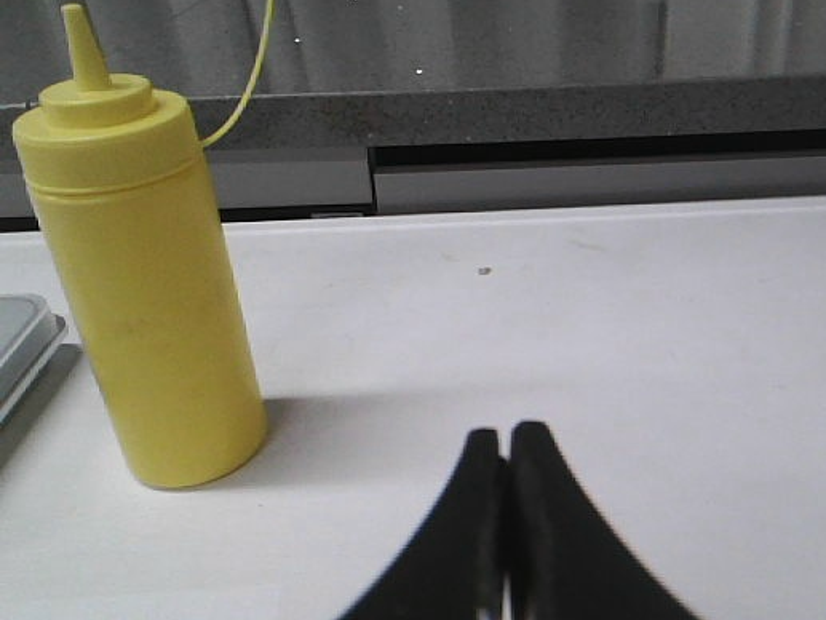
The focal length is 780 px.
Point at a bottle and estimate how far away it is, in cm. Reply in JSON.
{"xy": [119, 184], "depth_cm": 28.0}
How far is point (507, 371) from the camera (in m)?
0.417
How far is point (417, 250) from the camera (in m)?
0.543
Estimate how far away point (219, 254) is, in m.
0.322
